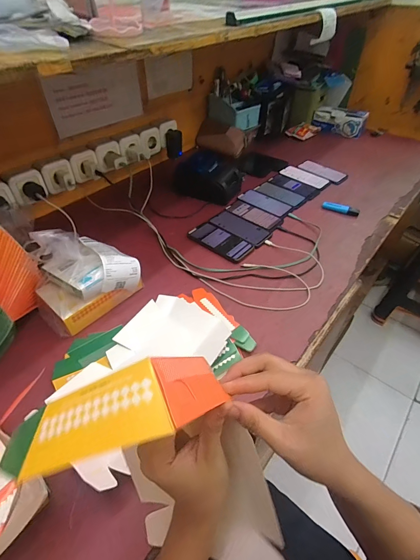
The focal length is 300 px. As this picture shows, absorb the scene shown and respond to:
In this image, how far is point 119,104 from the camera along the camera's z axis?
926 millimetres

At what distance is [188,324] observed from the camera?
568 millimetres

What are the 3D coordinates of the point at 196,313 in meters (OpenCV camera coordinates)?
(-0.025, 0.063, 0.577)

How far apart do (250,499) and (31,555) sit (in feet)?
1.044

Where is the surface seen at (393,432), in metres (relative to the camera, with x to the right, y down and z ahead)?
(0.802, 0.668, 1.321)

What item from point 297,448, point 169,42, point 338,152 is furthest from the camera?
point 338,152

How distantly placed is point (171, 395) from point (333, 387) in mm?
1419

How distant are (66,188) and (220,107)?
0.693m

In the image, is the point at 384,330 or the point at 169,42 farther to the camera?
the point at 384,330

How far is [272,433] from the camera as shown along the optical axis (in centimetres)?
22.9

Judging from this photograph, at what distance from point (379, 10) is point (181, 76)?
0.874 m

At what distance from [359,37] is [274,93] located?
43.7 centimetres

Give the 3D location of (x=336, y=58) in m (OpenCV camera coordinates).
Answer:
(0.569, -0.999, 1.363)

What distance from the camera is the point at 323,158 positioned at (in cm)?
118.7

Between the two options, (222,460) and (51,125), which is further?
(51,125)

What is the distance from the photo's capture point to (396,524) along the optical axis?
0.831 feet

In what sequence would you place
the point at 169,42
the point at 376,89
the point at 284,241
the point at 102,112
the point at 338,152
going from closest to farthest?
the point at 169,42 → the point at 284,241 → the point at 102,112 → the point at 338,152 → the point at 376,89

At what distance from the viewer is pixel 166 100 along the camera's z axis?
1.075 metres

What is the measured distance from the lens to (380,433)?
132.7 centimetres

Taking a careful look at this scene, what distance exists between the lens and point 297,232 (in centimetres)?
84.4

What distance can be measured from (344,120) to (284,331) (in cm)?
117.1

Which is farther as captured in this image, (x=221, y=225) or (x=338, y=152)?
(x=338, y=152)

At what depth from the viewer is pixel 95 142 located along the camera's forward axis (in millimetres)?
924
